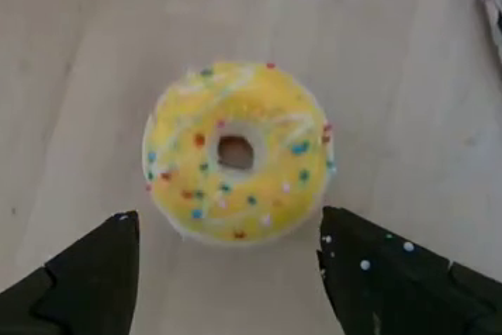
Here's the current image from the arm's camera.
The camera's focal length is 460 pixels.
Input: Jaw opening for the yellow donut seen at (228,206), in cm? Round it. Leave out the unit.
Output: 5
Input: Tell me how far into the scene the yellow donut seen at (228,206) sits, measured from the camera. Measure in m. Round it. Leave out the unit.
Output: 0.11
